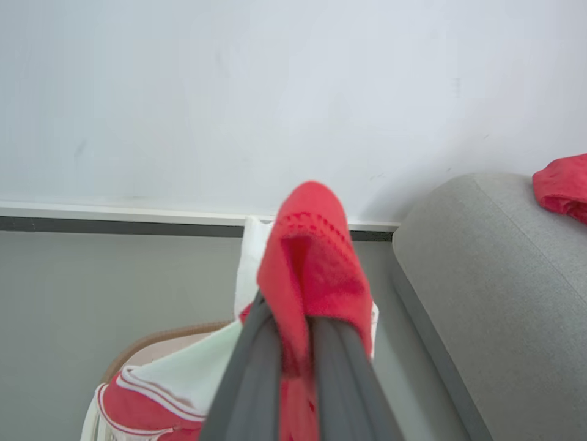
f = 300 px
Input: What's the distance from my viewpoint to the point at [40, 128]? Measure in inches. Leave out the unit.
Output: 17.6
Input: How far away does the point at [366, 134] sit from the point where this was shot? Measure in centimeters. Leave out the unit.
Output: 60.5
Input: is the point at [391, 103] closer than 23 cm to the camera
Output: No.
